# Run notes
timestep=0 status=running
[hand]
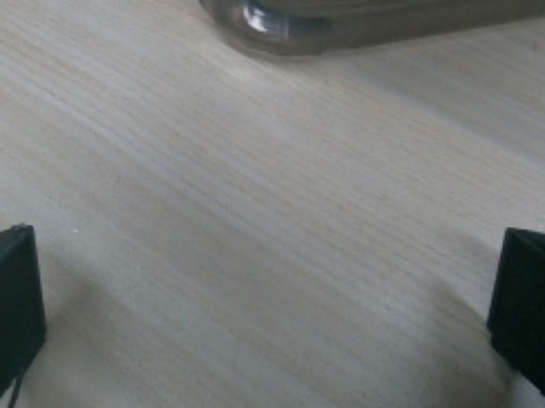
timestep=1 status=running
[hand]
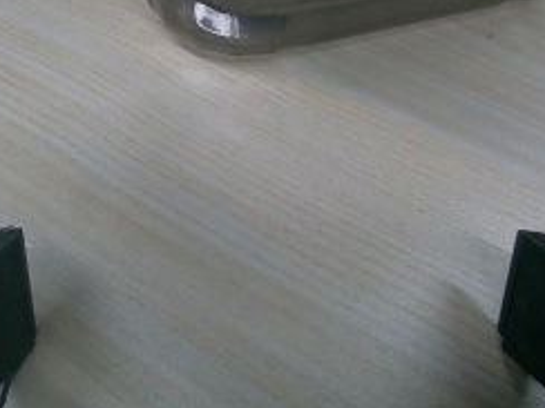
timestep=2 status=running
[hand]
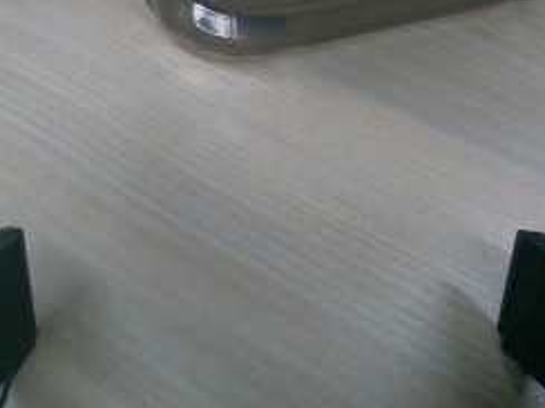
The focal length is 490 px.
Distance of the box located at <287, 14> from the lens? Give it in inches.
5.4
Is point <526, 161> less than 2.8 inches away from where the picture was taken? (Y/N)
N.
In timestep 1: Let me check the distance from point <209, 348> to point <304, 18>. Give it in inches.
3.6
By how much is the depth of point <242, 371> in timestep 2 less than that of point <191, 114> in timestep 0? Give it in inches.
1.2
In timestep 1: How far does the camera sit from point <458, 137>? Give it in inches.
4.9
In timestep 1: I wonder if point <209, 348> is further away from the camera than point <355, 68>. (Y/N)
N.
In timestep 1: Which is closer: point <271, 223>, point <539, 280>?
point <539, 280>
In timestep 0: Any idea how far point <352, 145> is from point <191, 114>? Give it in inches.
1.6
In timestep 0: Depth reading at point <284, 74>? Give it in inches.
5.2
